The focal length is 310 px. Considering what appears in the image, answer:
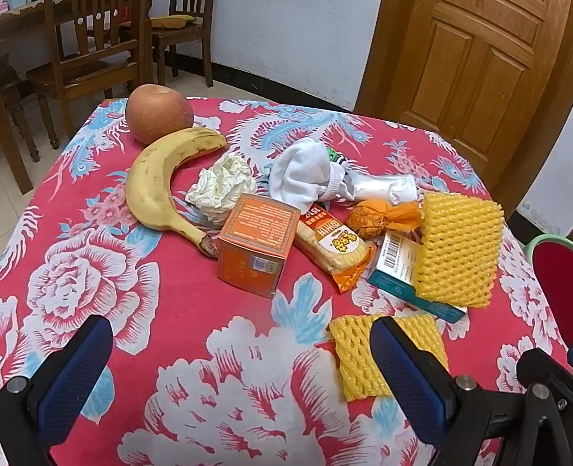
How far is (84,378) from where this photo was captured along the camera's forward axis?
73 mm

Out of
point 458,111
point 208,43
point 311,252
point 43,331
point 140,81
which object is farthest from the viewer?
point 208,43

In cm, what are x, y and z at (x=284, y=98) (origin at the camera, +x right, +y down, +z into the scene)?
(0.3, -77.5, 167.5)

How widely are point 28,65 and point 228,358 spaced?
7.903 feet

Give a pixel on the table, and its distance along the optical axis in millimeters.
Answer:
(196, 424), 145 millimeters

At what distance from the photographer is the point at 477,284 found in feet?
0.678

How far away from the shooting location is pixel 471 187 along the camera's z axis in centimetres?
39.1

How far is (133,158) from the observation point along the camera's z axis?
29.2 cm

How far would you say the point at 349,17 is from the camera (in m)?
1.193

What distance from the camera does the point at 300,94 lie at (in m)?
1.606

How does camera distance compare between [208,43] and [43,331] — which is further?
[208,43]

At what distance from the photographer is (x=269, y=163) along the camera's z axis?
1.049 feet

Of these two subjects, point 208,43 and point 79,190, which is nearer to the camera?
point 79,190

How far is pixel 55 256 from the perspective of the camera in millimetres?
193

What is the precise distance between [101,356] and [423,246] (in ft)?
0.673

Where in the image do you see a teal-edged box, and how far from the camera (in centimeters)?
(396,266), 23.0 centimeters

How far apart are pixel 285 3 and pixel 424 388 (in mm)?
1739

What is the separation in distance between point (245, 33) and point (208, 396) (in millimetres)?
1866

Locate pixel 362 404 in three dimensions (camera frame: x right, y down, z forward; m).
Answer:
(0.052, 0.108, 0.171)
